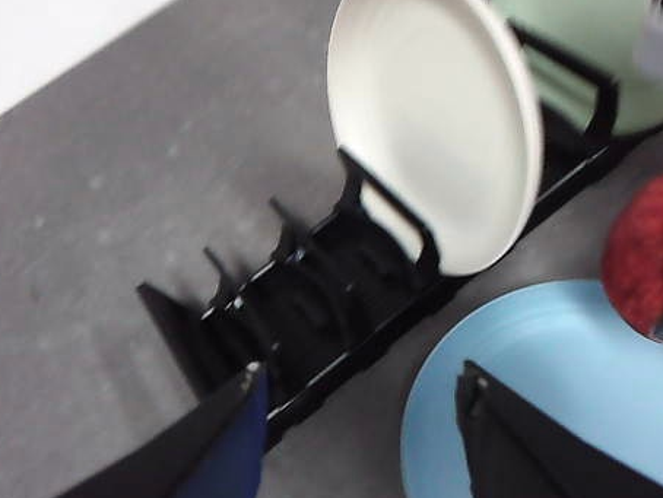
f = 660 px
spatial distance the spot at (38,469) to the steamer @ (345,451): not visible
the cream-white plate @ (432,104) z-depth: 433 mm
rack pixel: (352,279)
